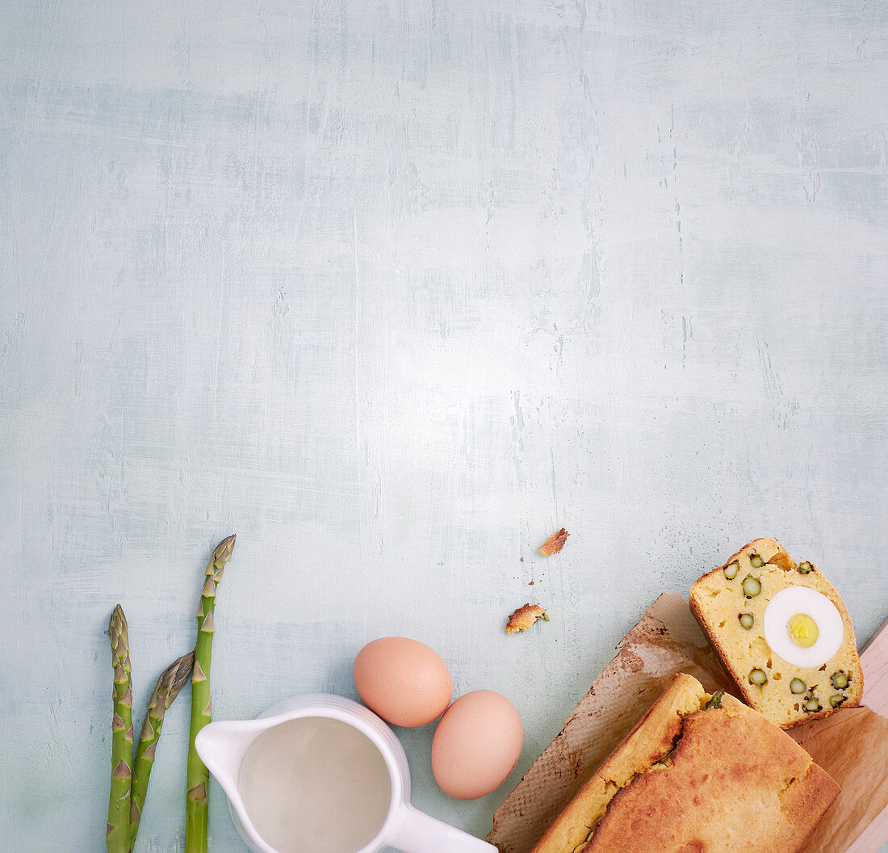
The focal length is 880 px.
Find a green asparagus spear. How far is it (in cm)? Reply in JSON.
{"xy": [152, 733], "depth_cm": 46.6}
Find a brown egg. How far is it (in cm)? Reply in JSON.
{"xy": [476, 745], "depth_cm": 42.3}
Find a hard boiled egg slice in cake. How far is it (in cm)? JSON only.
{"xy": [802, 627], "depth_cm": 44.4}
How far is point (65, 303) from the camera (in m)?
0.50
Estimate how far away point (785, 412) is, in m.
0.50
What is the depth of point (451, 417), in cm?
49.4
